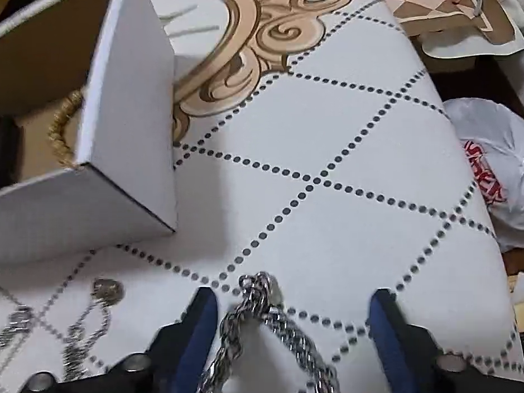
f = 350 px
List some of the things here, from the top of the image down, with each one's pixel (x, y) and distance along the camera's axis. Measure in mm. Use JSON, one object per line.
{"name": "gold bead bracelet", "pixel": [72, 104], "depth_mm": 176}
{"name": "small silver chain", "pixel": [106, 292], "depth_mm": 140}

